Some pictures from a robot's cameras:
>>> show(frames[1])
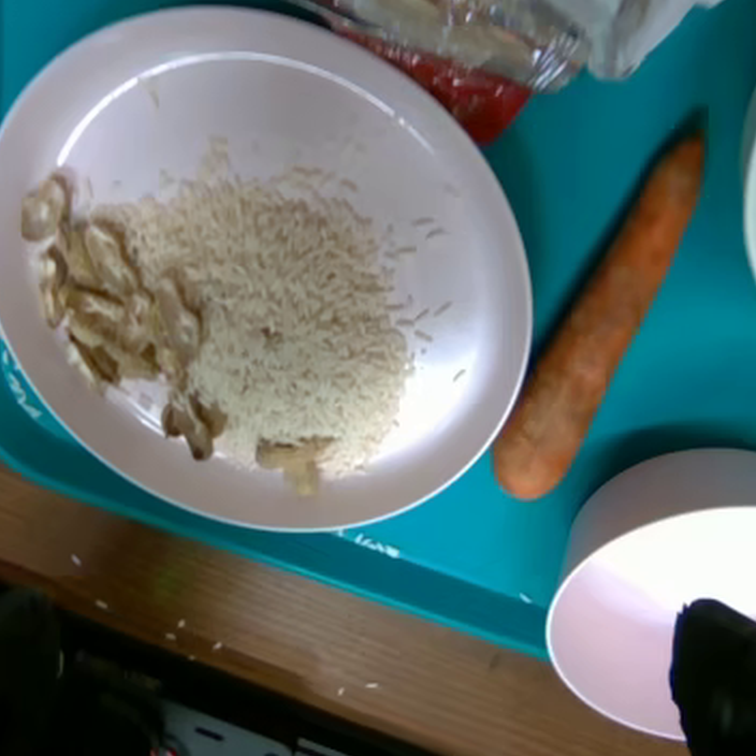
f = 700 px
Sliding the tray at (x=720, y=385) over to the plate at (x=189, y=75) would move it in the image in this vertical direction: up.
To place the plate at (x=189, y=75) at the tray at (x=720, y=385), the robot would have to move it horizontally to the right in the image.
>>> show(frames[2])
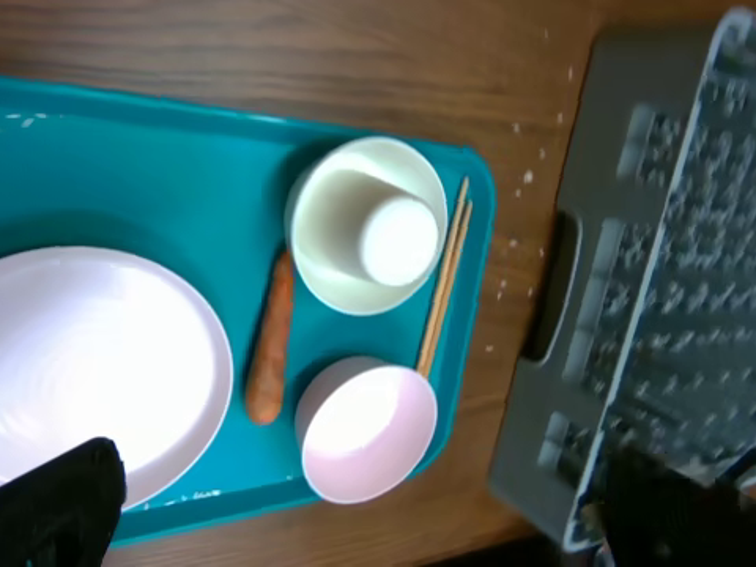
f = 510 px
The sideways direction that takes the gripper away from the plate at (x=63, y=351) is right.
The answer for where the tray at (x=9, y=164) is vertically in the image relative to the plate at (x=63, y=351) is up.
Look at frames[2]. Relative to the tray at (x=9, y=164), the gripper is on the right.
